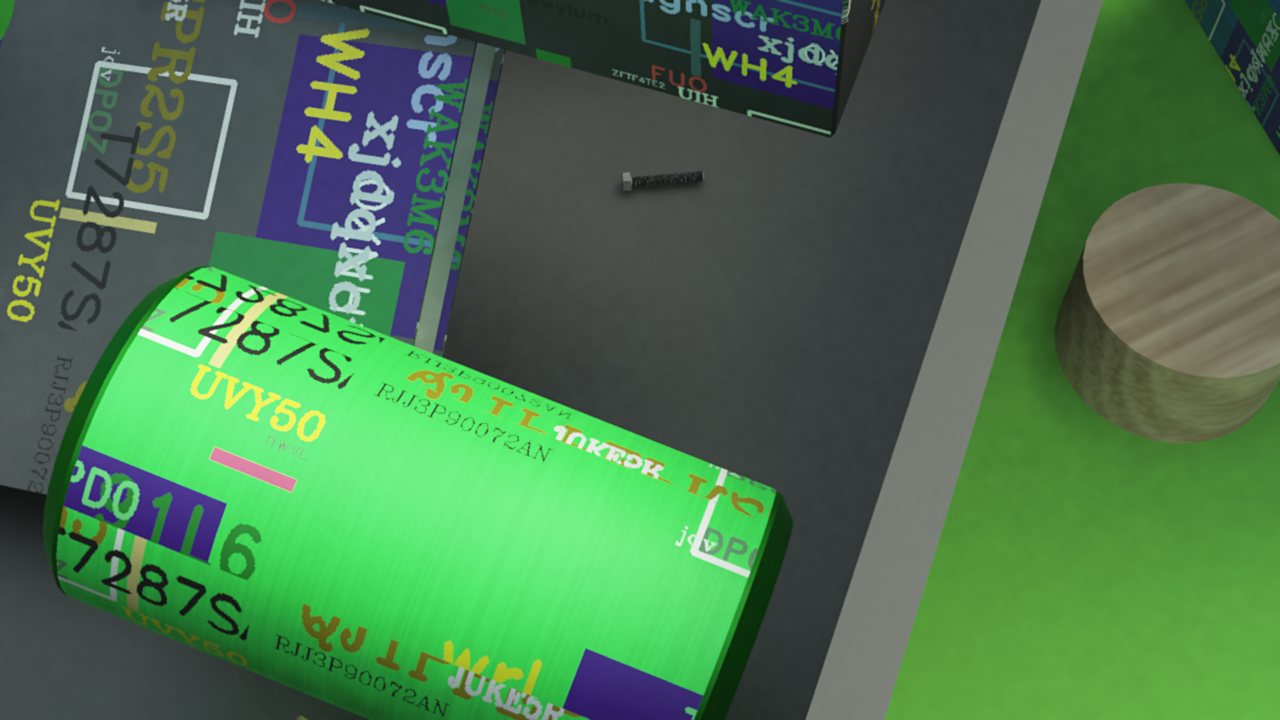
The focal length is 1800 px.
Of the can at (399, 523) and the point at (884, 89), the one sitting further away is the point at (884, 89).
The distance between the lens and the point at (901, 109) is 48.7 cm.
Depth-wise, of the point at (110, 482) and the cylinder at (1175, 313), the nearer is the point at (110, 482).
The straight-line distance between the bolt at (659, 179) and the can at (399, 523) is 19.1 cm.
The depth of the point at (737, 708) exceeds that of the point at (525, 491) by 9.5 cm.
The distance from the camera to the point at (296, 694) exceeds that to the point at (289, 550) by 9.9 cm.
